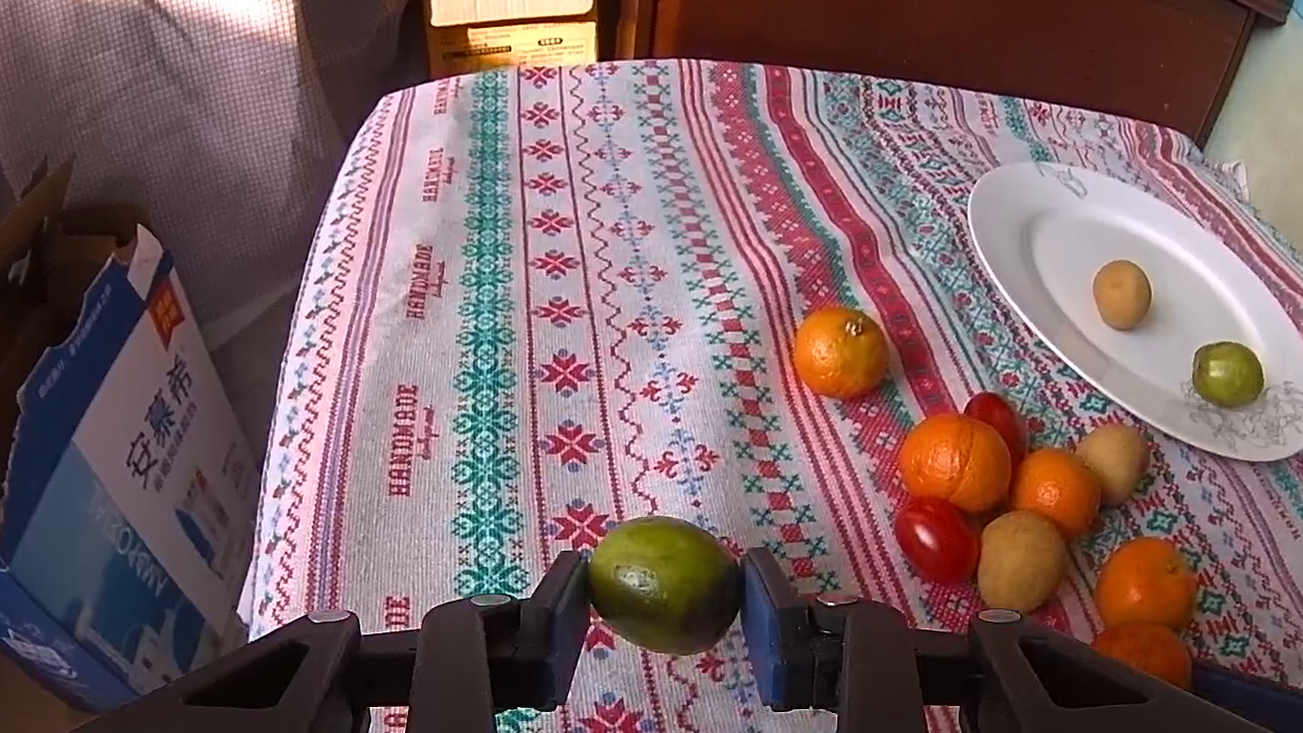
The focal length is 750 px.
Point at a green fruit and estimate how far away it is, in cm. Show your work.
Pixel: (666, 584)
Opposite edges: (602, 539), (725, 629)
Span in the image = √((725 - 602)² + (629 - 539)²) = 152 px
Actual span ≈ 3.0 cm
Depth = focal length · actual span / span in the image = 750 · 3.0 / 152 = 14.8 cm
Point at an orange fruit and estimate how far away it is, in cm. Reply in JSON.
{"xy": [954, 458], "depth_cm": 19.5}
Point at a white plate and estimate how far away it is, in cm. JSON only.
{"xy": [1047, 224], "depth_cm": 32.8}
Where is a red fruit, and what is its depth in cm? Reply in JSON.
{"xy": [937, 535], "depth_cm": 19.1}
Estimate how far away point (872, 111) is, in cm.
38.9
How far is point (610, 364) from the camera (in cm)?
23.9
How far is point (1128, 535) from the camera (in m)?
0.211
